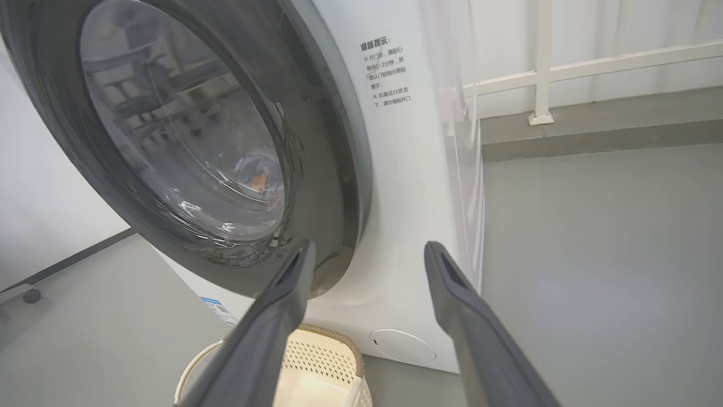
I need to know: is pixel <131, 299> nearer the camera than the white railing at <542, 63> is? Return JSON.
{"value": false}
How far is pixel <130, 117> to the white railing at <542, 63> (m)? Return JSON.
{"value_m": 0.972}
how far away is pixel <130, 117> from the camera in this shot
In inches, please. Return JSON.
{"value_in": 14.4}
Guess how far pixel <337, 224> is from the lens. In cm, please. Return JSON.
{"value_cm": 25.1}
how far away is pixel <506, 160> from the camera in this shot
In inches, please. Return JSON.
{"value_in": 34.2}
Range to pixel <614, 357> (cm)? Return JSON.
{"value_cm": 38.4}
